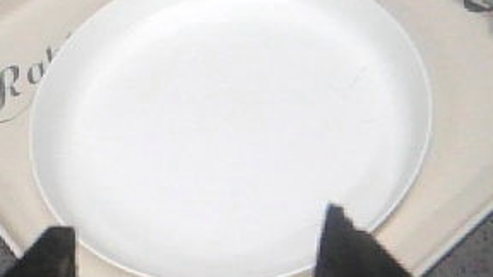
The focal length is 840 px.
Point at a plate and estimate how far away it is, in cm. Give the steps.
Location: (233, 98)
Edge pixels: (31, 125), (430, 125)
Apparent span = 430 - 31 = 399 px
True span ≈ 18.2 cm
Depth = focal length * true span / apparent span = 840 * 18.2 / 399 = 38.3 cm
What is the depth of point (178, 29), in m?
0.437
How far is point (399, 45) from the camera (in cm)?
39.6
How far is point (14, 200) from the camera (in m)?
0.388
